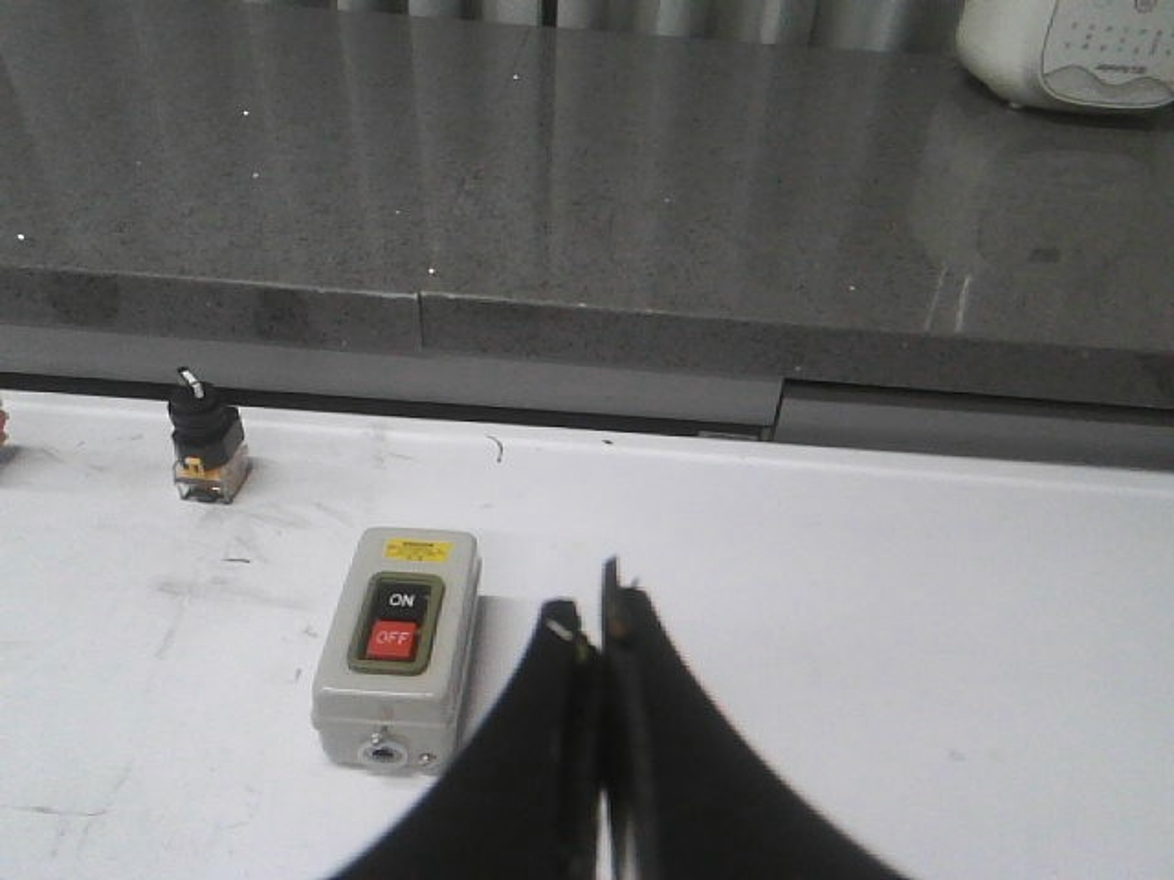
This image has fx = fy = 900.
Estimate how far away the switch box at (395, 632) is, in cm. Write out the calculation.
Actual size ≈ 10.5 cm
Edges: (377, 771), (409, 531)
Size in the image = √((409 − 377)² + (771 − 531)²) = 242 px
Depth = focal length × actual size ÷ size in the image = 900 × 10.5 ÷ 242 = 39.0 cm
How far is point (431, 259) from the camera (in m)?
0.56
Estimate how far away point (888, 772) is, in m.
0.40
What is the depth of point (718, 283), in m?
0.55
